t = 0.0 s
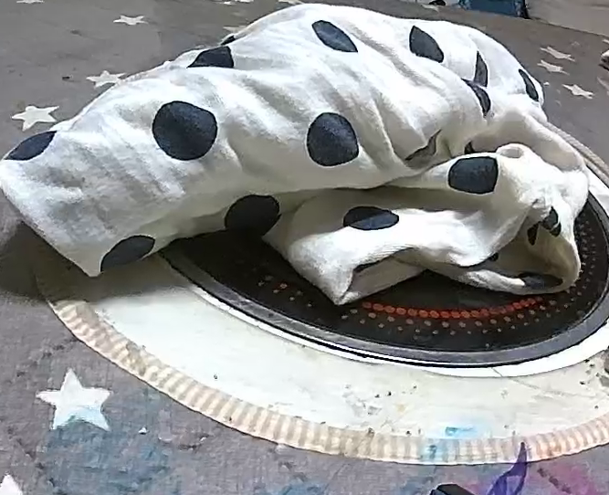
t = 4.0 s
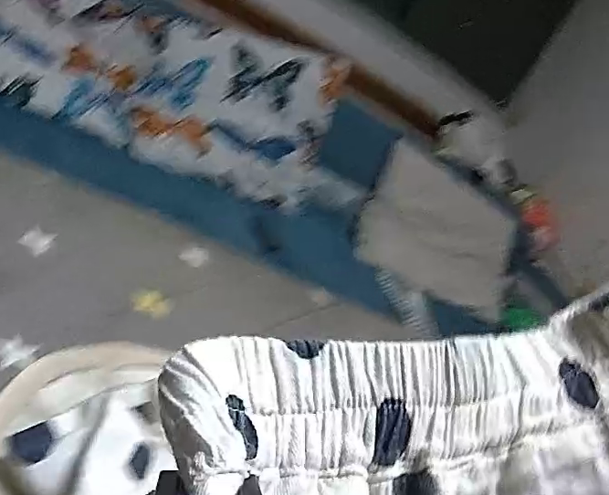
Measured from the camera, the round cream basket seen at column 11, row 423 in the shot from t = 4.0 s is 10.8 inches away.
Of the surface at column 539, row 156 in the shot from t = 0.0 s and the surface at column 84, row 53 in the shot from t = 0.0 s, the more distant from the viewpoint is the surface at column 84, row 53 in the shot from t = 0.0 s.
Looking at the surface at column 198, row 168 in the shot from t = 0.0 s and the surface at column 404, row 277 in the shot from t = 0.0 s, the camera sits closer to the surface at column 198, row 168 in the shot from t = 0.0 s.
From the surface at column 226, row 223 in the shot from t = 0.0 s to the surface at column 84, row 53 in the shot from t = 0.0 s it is 9.0 inches.
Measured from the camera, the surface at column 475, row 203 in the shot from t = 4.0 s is 90.4 inches away.
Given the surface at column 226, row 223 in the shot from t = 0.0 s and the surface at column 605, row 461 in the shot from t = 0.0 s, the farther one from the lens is the surface at column 226, row 223 in the shot from t = 0.0 s.
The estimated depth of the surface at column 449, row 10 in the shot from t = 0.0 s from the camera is 23.7 inches.
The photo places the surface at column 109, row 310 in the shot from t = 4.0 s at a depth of 15.8 inches.
